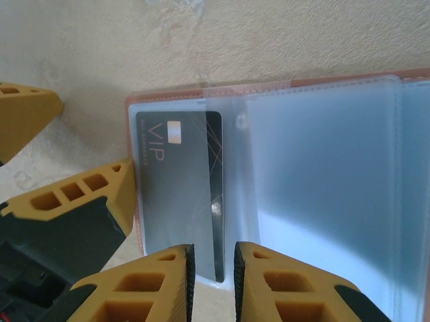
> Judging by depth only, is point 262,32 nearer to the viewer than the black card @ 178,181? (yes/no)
yes
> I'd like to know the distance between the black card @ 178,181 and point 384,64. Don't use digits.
one hundred one millimetres
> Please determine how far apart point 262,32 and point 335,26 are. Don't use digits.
twenty-nine millimetres
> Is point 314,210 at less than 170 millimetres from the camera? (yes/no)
yes
